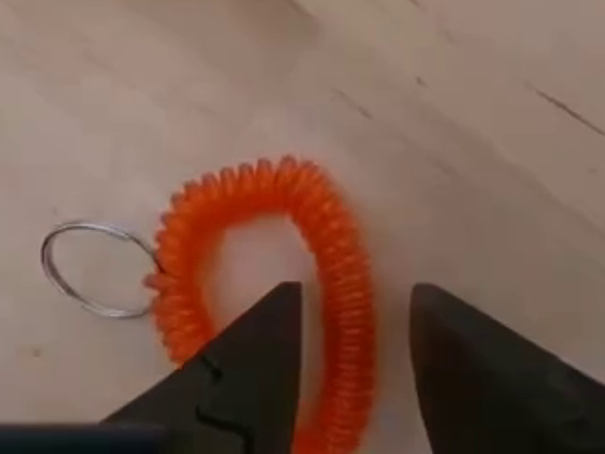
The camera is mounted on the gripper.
Along the camera's viewing axis, the spot at [328, 283] is 110 millimetres out.
The image puts the spot at [46, 300] at a depth of 126 millimetres.
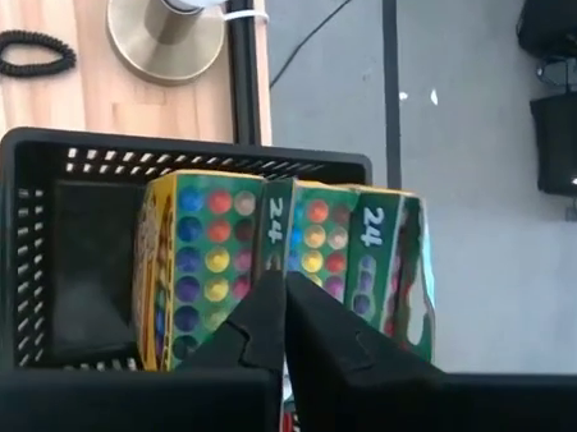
Along the camera's viewing axis, the spot at [276, 318] is 76 millimetres out.
The image puts the spot at [376, 316] at a depth of 134 millimetres.
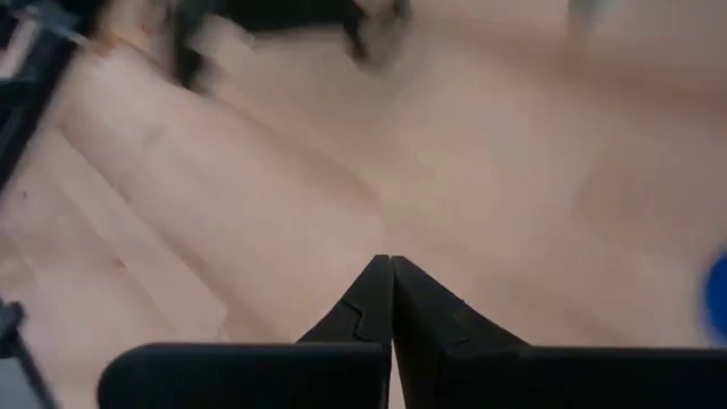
Along the camera's viewing axis, the spot at [73, 185] is 414 millimetres out.
The image puts the spot at [130, 18] at a depth of 436 millimetres.
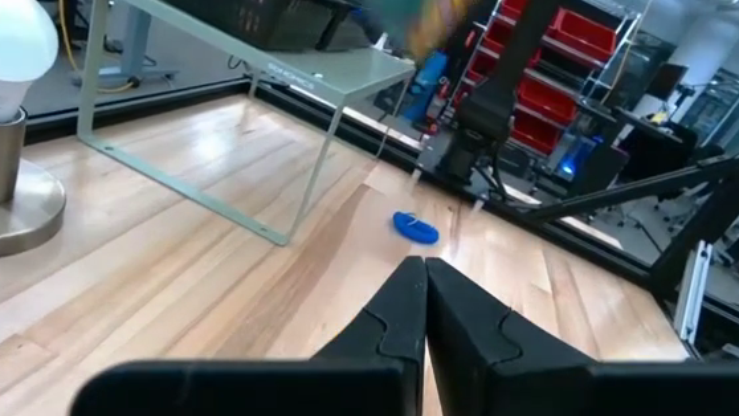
Along the camera's viewing axis, the spot at [482, 47] is 3595 millimetres out.
The image puts the spot at [25, 240] at a depth of 280 millimetres.
